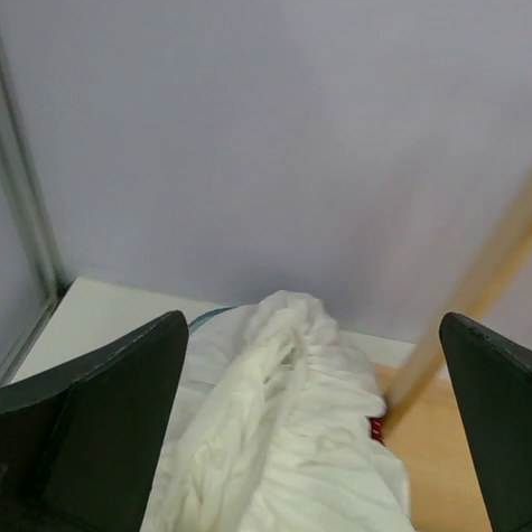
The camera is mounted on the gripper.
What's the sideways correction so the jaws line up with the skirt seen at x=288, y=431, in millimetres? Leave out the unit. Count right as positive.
-30

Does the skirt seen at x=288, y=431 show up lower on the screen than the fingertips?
yes

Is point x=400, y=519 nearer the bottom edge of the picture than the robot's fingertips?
yes

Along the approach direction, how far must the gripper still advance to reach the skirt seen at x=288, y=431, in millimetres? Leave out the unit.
59

